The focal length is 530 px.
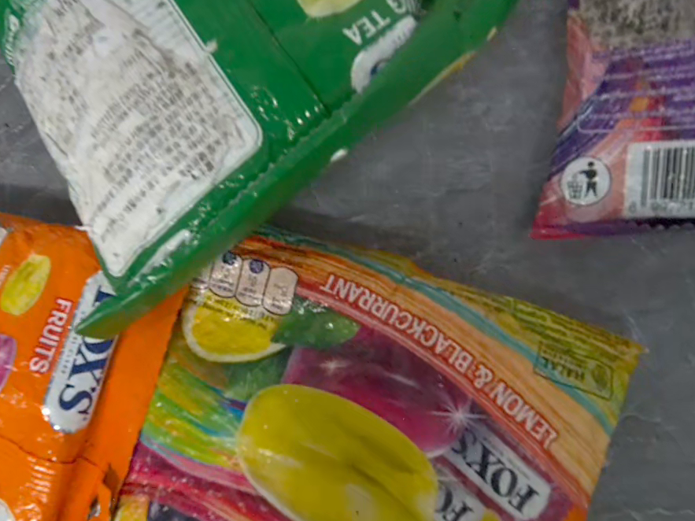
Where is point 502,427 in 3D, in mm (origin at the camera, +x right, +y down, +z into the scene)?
(37, 38, 131)

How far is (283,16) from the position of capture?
0.432 feet

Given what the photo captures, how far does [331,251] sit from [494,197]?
0.168ft

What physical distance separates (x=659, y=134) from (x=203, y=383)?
0.414 feet

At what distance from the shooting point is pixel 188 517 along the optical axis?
0.130m

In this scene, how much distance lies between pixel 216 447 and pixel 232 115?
78 mm

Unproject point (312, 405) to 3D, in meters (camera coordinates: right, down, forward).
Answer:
(-0.009, 0.034, 0.132)

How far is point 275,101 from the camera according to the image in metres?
0.129

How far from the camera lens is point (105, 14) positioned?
13.3 cm

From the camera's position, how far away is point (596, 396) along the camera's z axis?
13.5 cm

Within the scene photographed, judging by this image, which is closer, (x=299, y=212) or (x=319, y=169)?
(x=319, y=169)

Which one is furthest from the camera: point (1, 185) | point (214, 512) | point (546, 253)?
point (1, 185)

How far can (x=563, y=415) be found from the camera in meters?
0.133

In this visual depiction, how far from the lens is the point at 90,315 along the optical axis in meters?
0.132

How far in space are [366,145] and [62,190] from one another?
4.09 inches

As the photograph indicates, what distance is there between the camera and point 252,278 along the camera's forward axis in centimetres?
14.5

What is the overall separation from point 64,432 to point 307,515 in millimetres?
70

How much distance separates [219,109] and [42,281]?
72mm

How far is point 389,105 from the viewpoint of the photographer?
0.132m

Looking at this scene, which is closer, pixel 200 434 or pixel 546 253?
pixel 200 434

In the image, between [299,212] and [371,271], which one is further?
[299,212]

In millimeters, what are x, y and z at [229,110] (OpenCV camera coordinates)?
(-29, -34, 129)

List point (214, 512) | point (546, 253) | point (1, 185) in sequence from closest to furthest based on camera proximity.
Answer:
point (214, 512) < point (546, 253) < point (1, 185)
